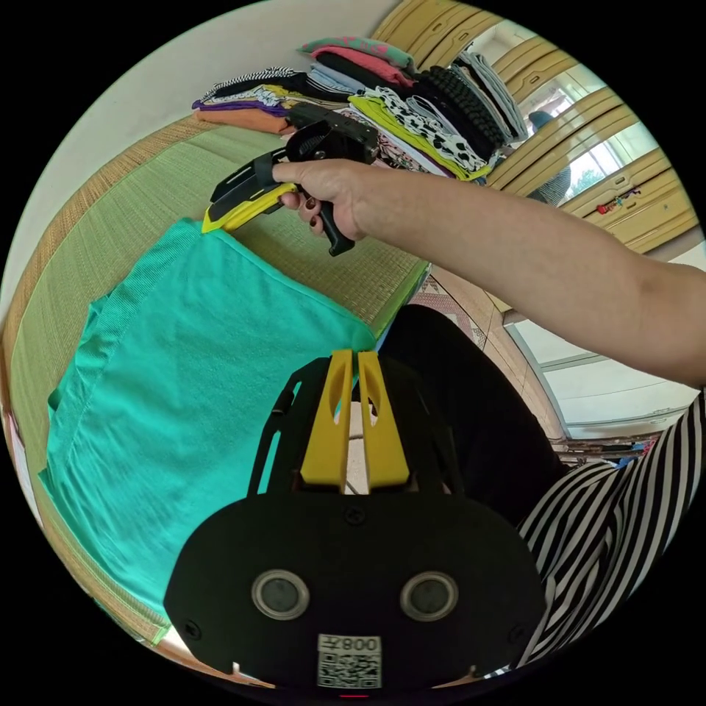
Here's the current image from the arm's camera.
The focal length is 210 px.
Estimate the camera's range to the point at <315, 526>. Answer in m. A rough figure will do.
0.04
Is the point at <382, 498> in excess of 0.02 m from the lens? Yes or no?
yes
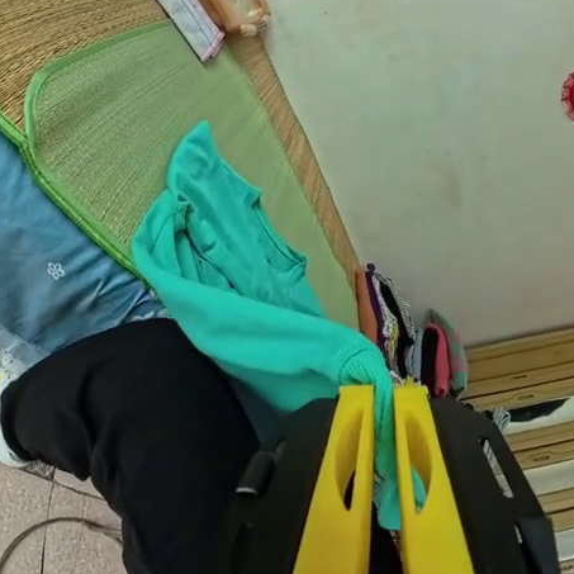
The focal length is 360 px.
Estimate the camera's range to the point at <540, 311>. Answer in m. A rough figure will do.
2.39
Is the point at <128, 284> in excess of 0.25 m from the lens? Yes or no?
yes
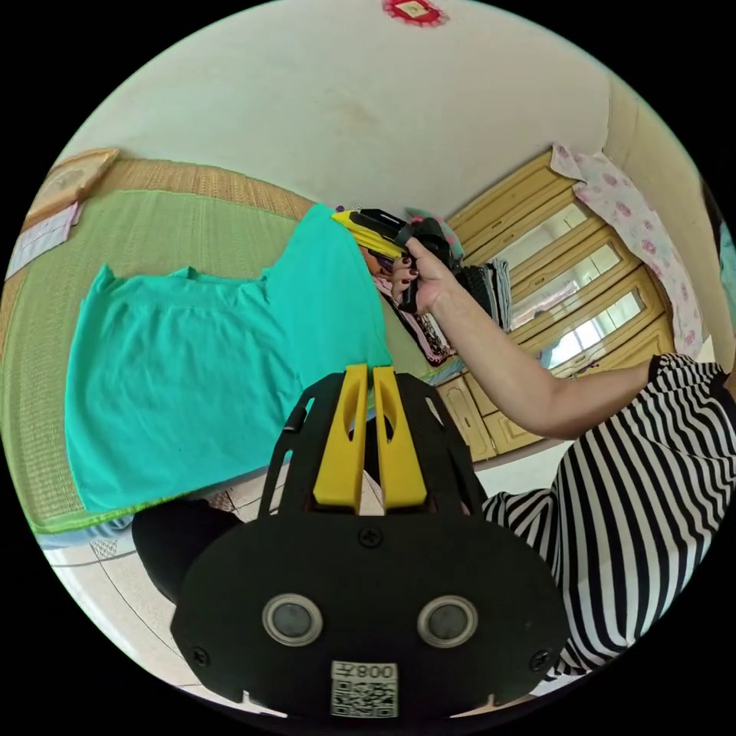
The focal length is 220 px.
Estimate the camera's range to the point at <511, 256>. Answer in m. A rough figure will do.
1.65
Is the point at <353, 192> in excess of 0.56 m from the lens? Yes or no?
yes
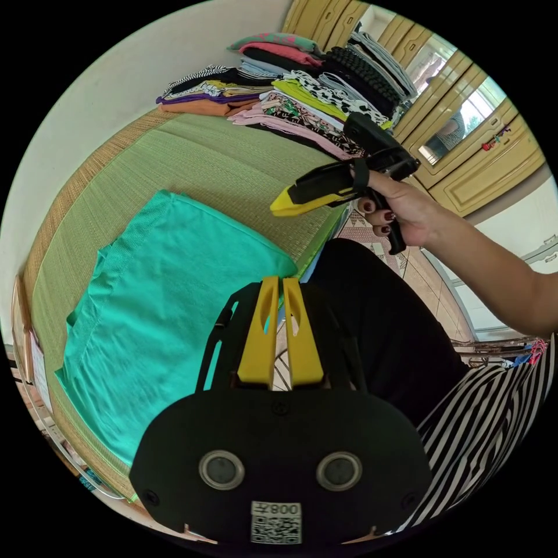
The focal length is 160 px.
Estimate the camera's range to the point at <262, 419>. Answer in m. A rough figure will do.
0.04
